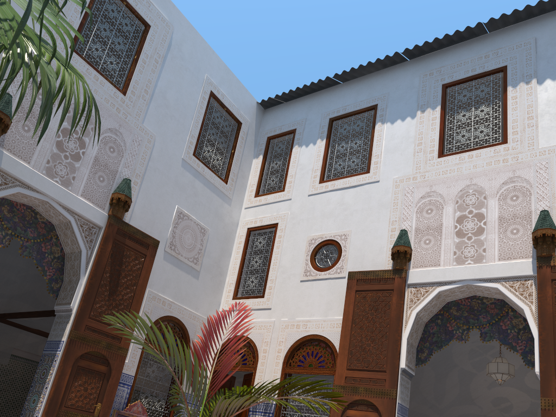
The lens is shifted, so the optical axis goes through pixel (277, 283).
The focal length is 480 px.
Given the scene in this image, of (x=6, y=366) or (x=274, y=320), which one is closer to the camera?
(x=274, y=320)

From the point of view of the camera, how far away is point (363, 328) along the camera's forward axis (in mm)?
4422

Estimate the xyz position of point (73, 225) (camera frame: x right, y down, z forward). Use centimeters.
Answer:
(-180, -51, 419)

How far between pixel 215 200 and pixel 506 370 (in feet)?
12.4

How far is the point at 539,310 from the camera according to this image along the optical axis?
12.0 feet

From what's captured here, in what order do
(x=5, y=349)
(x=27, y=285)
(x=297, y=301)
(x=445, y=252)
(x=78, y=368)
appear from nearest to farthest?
(x=78, y=368) → (x=445, y=252) → (x=297, y=301) → (x=5, y=349) → (x=27, y=285)

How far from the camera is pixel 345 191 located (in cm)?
534

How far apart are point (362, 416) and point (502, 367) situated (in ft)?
6.02

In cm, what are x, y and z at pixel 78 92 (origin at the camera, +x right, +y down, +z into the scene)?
(-129, -124, 308)

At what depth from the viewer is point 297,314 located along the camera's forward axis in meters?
5.03

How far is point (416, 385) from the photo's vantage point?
251 inches

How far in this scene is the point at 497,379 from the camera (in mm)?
5014

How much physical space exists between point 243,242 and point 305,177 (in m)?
1.10

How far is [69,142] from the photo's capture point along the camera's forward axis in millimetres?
4210

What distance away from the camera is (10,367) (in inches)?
249

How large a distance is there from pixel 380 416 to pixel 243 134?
160 inches

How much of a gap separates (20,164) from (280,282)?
2754 mm

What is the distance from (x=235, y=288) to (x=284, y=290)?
0.72 metres

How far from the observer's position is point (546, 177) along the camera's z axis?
13.5 feet

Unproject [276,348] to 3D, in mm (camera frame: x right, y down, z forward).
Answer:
(-14, 685, 4992)

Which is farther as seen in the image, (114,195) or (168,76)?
(168,76)

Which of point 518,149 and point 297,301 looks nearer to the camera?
point 518,149

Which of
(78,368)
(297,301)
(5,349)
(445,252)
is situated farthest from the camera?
(5,349)
